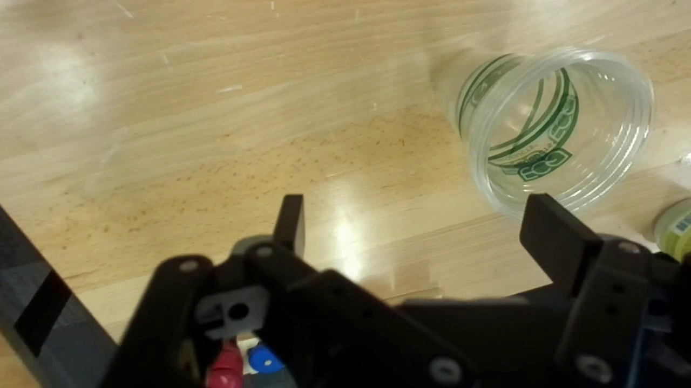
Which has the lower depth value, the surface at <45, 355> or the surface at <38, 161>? The surface at <38, 161>
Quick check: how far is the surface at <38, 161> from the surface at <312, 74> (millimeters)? Approximately 203 millimeters
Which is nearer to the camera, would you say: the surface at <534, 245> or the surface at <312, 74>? The surface at <534, 245>
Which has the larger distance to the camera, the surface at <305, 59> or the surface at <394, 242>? The surface at <394, 242>
